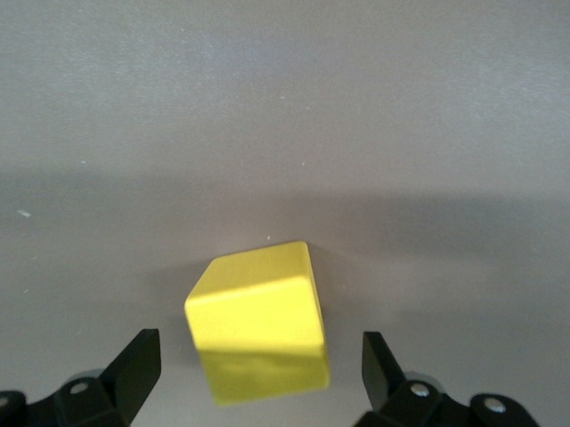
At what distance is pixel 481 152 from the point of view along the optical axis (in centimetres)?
16.1

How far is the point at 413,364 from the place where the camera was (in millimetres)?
183

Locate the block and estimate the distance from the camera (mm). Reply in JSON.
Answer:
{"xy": [256, 323], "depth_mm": 131}

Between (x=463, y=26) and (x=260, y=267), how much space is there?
0.138 metres

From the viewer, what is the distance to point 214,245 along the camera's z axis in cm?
17.2

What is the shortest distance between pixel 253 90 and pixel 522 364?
198 millimetres

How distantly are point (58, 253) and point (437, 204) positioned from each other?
0.191 m

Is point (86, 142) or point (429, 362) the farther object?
point (429, 362)

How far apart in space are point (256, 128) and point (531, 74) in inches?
4.97

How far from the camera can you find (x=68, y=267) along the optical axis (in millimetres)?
175

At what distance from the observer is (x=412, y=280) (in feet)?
0.571

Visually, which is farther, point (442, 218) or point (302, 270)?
point (442, 218)

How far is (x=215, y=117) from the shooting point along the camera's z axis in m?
0.159

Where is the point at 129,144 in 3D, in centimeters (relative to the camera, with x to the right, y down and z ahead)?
(-7.4, -3.3, 16.2)

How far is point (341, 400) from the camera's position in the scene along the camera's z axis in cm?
18.9

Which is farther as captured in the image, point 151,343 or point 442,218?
point 442,218

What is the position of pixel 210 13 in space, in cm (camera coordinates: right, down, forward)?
(-3.4, -8.8, 15.0)

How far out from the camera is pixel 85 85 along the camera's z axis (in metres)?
0.157
